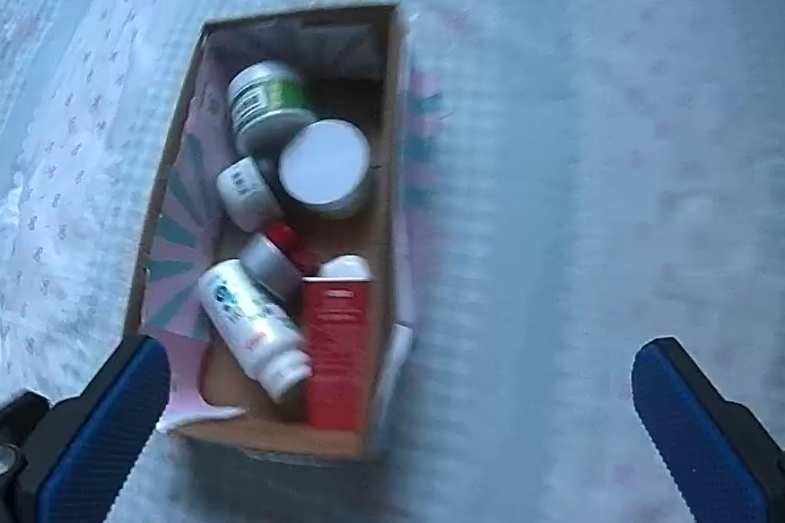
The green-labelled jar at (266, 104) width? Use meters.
~0.065 m

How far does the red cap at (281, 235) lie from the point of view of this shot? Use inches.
~15.8 in

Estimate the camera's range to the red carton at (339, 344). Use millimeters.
~347 mm

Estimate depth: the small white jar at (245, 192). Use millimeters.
~408 mm

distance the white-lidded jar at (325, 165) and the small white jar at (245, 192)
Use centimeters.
~6.4 cm

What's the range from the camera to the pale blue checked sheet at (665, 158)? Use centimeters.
~41.1 cm

